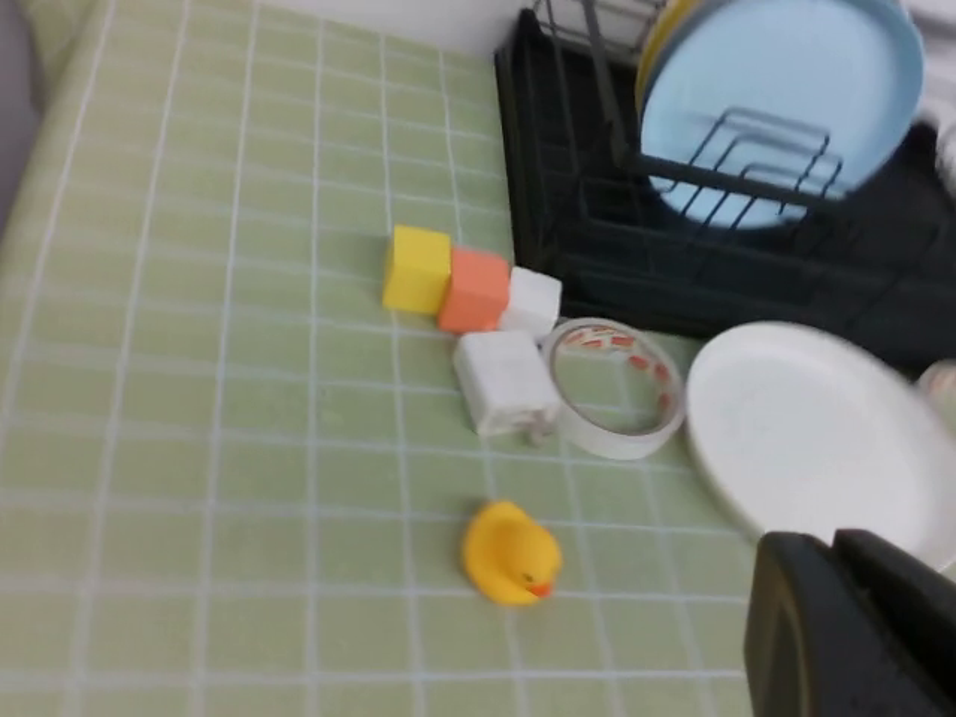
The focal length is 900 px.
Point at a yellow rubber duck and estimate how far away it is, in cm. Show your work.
Location: (510, 553)
Opposite edges: (469, 525), (550, 591)
Span in pixels = sqrt((550 - 469)**2 + (591 - 525)**2) = 104 px
Real span ~ 5.2 cm
Distance from the camera = focal length * real span / span in pixels = 900 * 5.2 / 104 = 45.0 cm
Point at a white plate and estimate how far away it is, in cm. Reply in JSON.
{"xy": [814, 441], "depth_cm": 57.4}
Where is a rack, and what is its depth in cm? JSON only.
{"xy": [858, 265], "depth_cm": 69.5}
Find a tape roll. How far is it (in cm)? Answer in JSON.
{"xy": [595, 335], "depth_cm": 56.1}
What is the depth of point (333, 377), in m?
0.496
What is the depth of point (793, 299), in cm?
62.7
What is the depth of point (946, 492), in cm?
57.9
